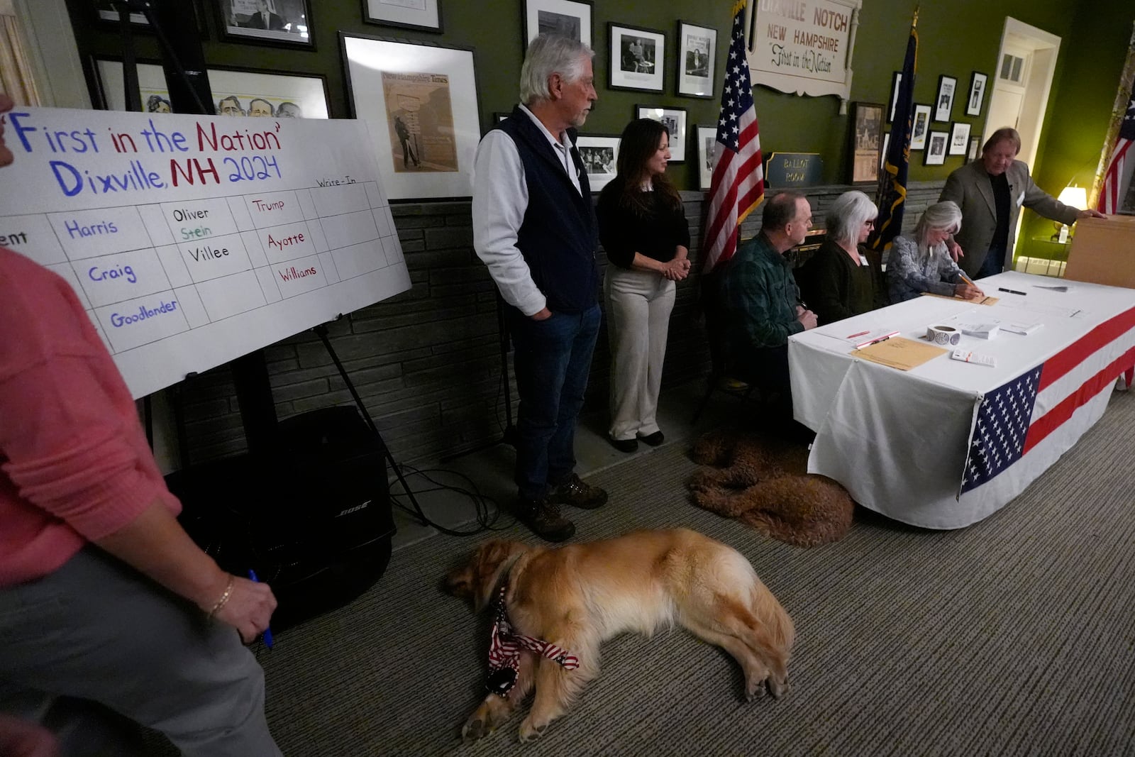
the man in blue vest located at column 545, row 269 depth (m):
2.31
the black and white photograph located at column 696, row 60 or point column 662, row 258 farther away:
black and white photograph located at column 696, row 60
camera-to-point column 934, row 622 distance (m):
2.16
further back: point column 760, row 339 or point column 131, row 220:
point column 760, row 339
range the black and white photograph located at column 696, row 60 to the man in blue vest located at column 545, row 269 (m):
2.09
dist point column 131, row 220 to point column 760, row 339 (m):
2.36
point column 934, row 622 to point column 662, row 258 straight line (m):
1.80
